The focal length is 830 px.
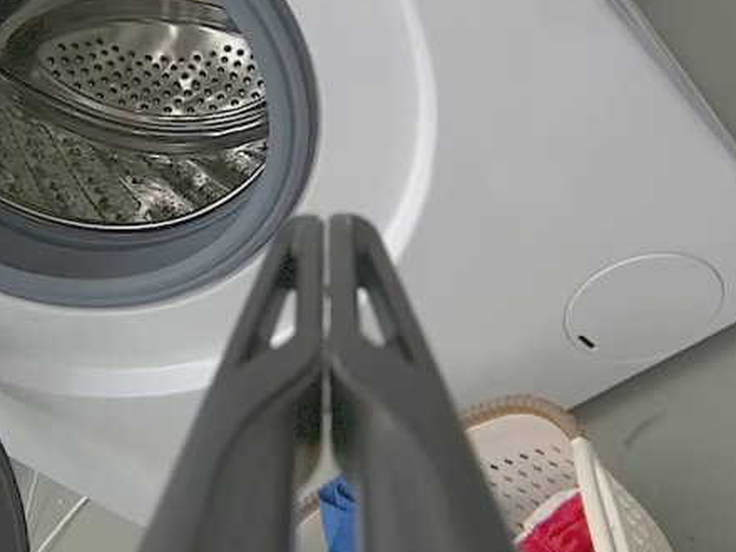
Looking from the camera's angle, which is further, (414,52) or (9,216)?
(9,216)

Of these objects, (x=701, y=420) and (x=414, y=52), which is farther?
(x=701, y=420)

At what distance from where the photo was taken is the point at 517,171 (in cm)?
52.9

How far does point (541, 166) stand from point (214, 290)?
0.844 ft

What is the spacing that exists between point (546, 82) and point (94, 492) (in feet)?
1.799

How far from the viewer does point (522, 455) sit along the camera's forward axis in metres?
0.608

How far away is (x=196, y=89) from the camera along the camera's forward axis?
0.900 metres

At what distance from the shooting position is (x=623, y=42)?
0.469 m

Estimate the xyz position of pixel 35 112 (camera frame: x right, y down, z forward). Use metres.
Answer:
(-0.374, -0.184, 0.892)

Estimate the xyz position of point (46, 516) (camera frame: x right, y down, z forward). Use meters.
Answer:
(-0.535, 0.396, 1.374)

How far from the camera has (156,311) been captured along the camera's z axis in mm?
634

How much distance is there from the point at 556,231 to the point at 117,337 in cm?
34.5

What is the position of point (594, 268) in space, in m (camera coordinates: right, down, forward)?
(0.157, -0.007, 0.588)

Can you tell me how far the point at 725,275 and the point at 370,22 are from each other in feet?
1.042

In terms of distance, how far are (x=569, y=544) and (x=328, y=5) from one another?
365 mm

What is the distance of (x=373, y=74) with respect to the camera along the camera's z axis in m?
0.497

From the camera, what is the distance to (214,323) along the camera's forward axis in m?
0.642

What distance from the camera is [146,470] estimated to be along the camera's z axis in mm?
731

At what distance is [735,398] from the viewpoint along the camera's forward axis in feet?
2.098
